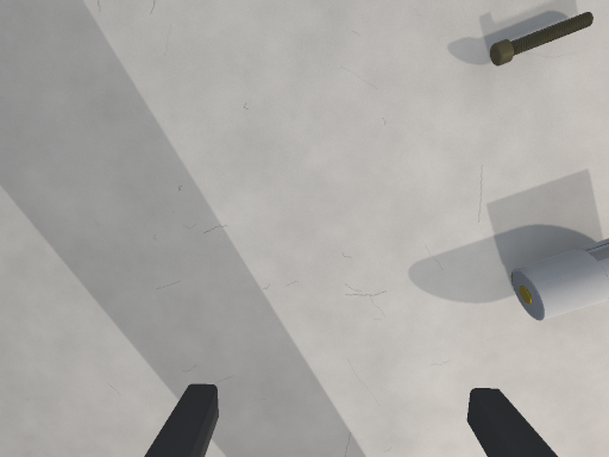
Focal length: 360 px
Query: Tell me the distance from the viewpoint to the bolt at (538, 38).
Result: 7.7in
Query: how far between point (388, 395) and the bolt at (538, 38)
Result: 9.5in
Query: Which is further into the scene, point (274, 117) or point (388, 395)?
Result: point (388, 395)
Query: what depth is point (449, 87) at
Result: 8.3in
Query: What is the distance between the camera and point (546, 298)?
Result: 8.0in
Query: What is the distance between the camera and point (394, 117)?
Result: 8.5in
